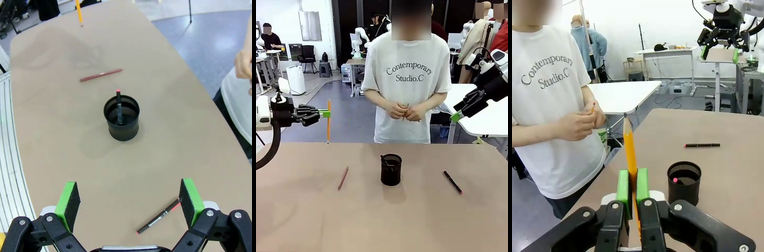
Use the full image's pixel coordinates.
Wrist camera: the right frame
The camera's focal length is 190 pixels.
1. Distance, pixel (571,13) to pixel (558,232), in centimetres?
554.1 cm
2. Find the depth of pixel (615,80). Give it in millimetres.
5001 mm
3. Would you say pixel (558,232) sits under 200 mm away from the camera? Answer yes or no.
Yes
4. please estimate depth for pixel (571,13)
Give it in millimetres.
4321 mm
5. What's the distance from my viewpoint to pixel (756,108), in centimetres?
230.3 cm
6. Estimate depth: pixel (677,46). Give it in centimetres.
360.0 cm
